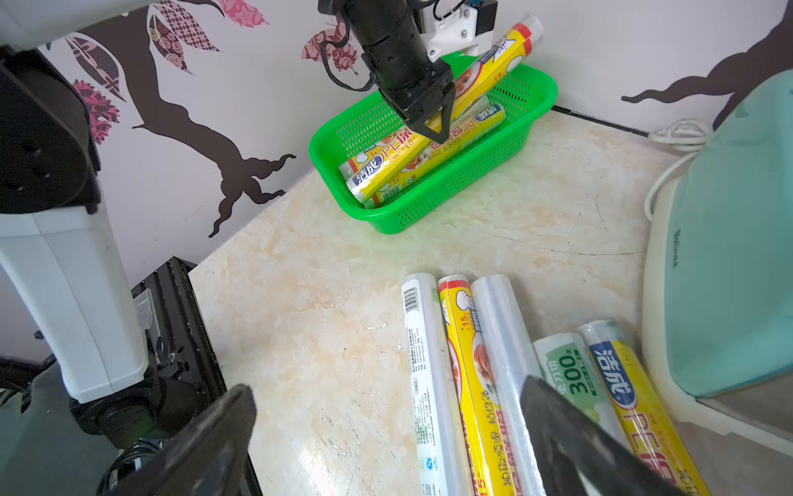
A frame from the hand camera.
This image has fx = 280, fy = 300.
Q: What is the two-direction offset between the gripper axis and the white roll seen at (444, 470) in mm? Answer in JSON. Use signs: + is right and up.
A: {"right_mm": 51, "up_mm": -197}
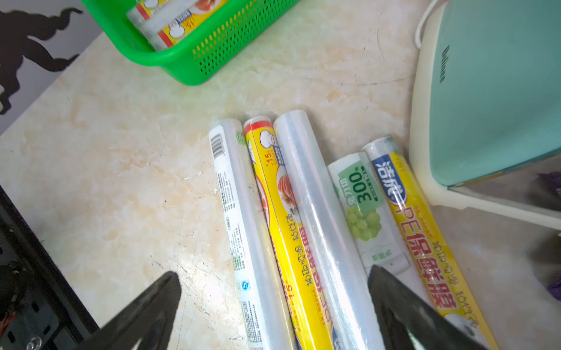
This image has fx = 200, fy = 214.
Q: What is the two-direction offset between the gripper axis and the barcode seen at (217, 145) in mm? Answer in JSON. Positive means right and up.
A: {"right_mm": -73, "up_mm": 1}
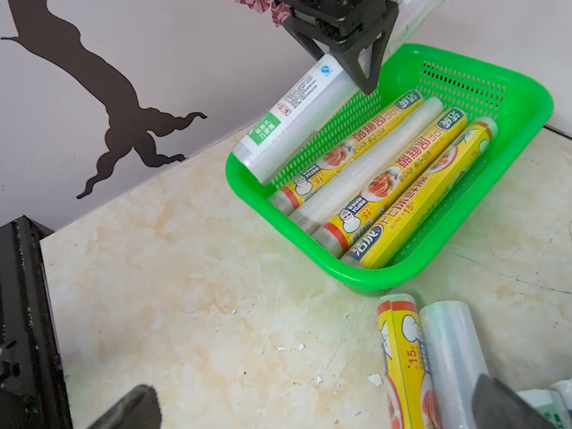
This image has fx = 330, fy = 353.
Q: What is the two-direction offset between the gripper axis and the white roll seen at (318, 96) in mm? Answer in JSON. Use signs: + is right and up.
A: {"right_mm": 1, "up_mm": 41}
